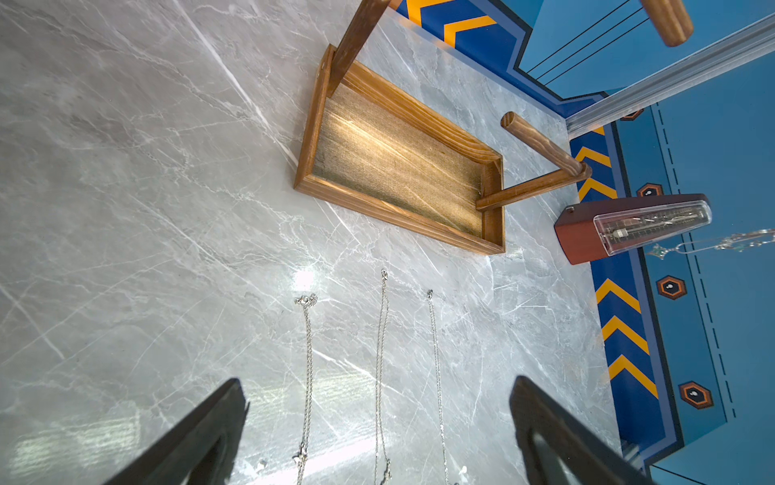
[request] How much lateral travel brings the tool tip in line with the brown jewelry display stand at x=388, y=160?
[reply] Right by 13 mm
[request] Ignoring left-right and up-down, how far ahead of the fingers along the gripper's pointing direction is the brown jewelry display stand at x=388, y=160?
A: 39 mm
B: 149 mm
C: 293 mm
D: 76 mm
[reply] C
[request] Seen from my wrist camera, is the brown jewelry display stand at x=388, y=160 above or below my line, and how far?
[reply] Up by 13 mm
